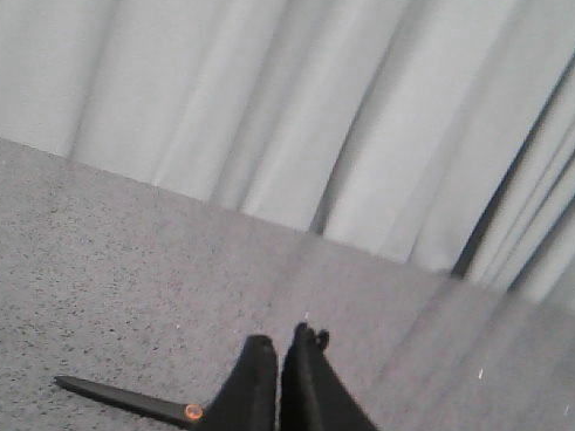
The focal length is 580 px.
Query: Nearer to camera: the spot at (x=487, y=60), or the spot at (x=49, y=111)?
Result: The spot at (x=49, y=111)
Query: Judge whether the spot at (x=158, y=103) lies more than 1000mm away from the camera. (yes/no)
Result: No
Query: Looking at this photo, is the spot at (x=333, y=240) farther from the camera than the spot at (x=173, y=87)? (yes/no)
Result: Yes
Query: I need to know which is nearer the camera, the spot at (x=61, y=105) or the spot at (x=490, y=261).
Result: The spot at (x=61, y=105)
